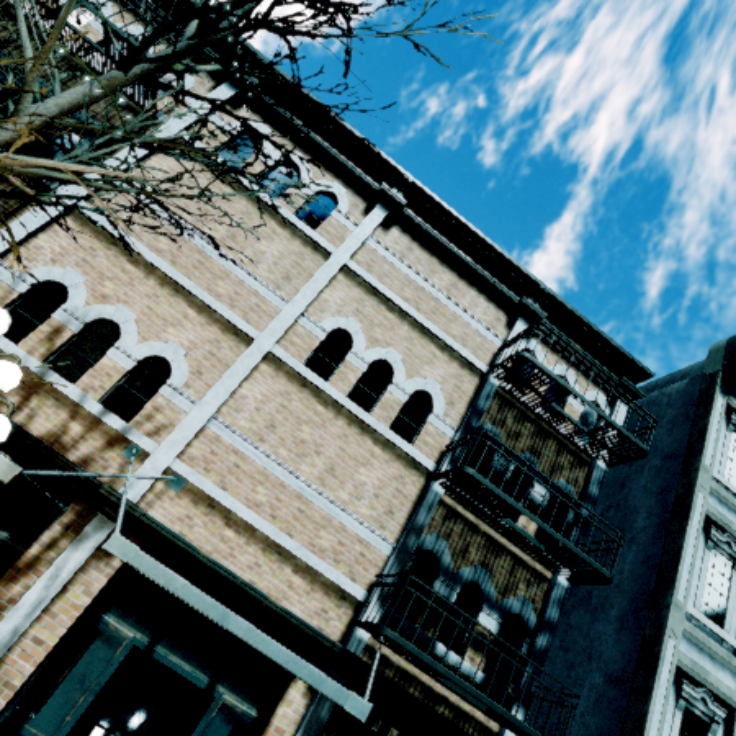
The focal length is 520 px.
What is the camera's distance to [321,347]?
999cm

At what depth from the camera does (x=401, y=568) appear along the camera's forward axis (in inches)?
341

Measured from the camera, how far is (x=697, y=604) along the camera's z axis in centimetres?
947

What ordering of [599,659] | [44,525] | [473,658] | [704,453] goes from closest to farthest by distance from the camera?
[44,525] < [473,658] < [599,659] < [704,453]

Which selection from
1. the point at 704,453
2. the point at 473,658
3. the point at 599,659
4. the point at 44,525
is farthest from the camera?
the point at 704,453

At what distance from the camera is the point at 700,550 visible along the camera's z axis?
9989mm

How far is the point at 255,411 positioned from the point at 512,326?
597cm

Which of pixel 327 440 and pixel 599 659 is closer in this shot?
pixel 327 440

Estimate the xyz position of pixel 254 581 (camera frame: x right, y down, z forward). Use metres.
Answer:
(-1.67, 3.19, 8.04)

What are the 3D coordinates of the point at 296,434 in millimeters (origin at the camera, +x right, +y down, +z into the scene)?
(-1184, 1124, 9057)

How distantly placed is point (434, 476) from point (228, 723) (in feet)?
15.2

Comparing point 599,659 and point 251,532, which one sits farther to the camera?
point 599,659

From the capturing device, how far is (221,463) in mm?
8486

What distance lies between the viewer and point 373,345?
33.4 feet

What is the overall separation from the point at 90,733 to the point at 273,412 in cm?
512

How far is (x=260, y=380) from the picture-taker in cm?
918

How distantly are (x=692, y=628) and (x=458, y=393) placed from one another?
5.89 meters

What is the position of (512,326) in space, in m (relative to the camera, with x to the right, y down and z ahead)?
(3.27, -0.94, 11.53)

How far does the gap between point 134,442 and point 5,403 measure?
4082mm

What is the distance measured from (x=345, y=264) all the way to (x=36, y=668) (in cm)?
781

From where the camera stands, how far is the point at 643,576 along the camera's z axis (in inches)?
400

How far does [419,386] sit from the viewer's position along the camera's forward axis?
10182 mm

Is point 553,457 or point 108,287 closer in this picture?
point 108,287
